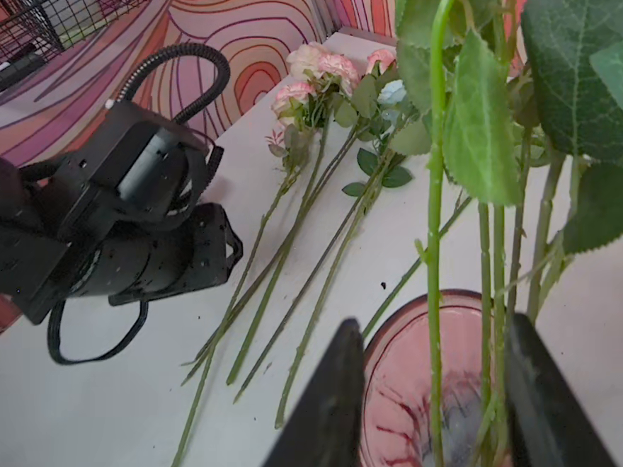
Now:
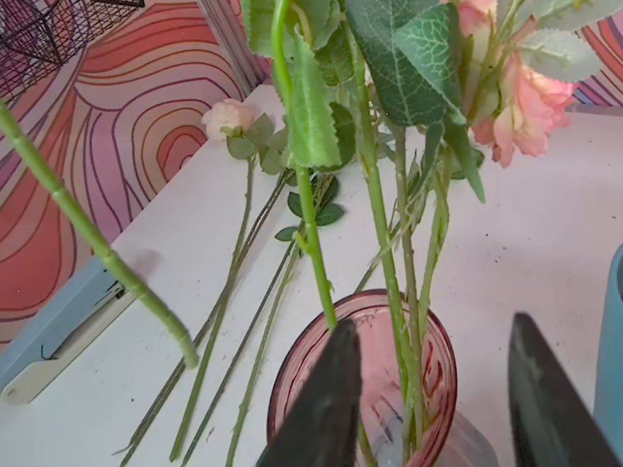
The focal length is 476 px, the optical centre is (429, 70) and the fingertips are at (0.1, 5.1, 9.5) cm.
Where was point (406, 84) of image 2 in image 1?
[583, 109]
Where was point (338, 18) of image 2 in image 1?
[494, 10]
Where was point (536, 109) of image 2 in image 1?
out of view
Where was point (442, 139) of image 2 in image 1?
[608, 178]
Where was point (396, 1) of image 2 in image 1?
[593, 12]
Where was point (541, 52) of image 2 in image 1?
out of view
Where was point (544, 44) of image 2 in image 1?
out of view
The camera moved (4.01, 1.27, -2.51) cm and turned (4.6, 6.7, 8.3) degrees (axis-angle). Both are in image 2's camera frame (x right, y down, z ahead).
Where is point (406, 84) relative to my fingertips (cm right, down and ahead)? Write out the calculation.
Match in image 1: (583, 109)
Lens distortion: small
Without the rotation = (583, 109) rotated by (-4.6, -6.7, -8.3) degrees = (531, 128)
Disparity in x = 531 − 406 = 125 px
Pixels from centre = 531 − 429 = 102 px
Depth = (focal length × move right − pixels from centre × move ahead) ÷ disparity = (476 × 4.01 − 102 × (-2.51)) ÷ 125 = (1908.76 − (-256.02)) ÷ 125 = 2164.78 ÷ 125 = 17.3 cm
Right of the camera = (x − centre x) × depth ÷ focal length = (406 − 429) × 17.3 ÷ 476 = -0.8 cm
Down from the camera = (y − centre y) × depth ÷ focal length = (84 − 70) × 17.3 ÷ 476 = 0.5 cm
Offset = (right, down, depth) − fingertips = (-0.8, 0.5, 17.3) − (0.1, 5.1, 9.5) = (-0.9, -4.6, 7.8) cm
Would the fingertips close on that exact spot? no
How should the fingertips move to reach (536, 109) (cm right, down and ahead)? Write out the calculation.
Match in image 1: out of view, so can't triangulate
Depth ≈ 18.8 cm
Right of the camera = (x − centre x) × depth ÷ focal length = (536 − 429) × 18.8 ÷ 476 = 4.2 cm
Down from the camera = (y − centre y) × depth ÷ focal length = (109 − 70) × 18.8 ÷ 476 = 1.5 cm
Offset = (right, down, depth) − fingertips = (4.2, 1.5, 18.8) − (0.1, 5.1, 9.5) = (4.1, -3.6, 9.3) cm
Would the fingertips close on that exact spot? no
